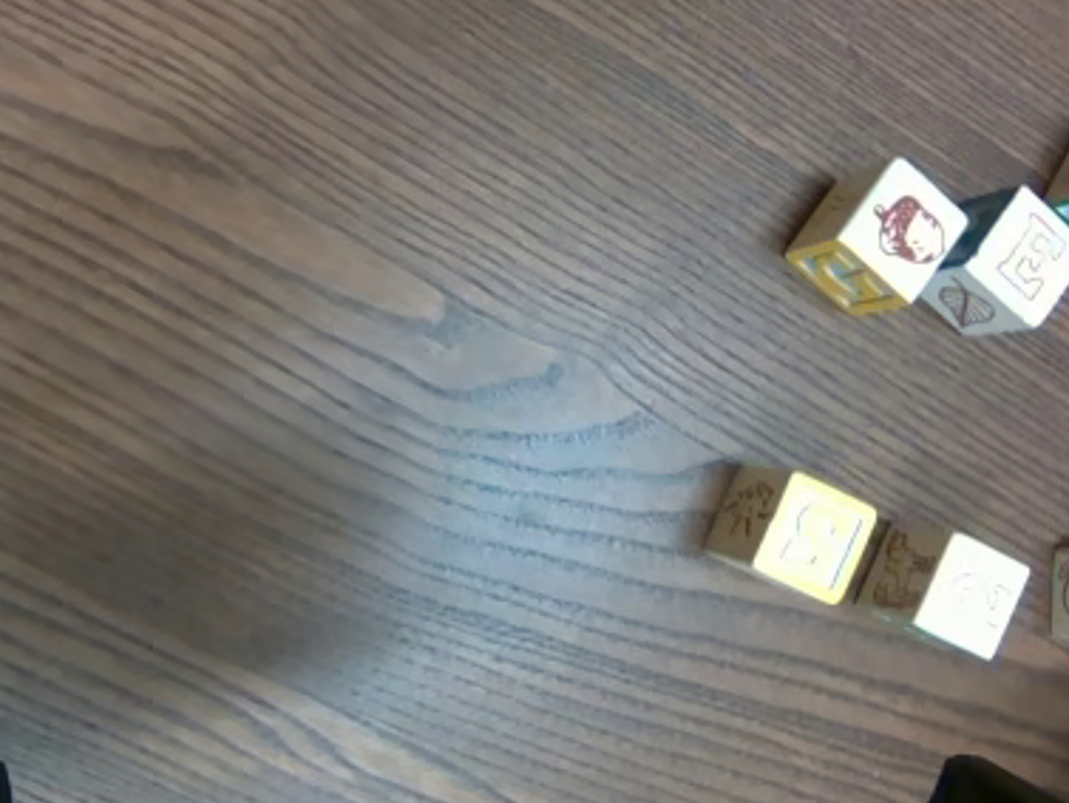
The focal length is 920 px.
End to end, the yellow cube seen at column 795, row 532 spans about four centimetres.
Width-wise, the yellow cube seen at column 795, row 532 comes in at three centimetres.
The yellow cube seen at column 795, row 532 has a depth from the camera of twenty-six centimetres.
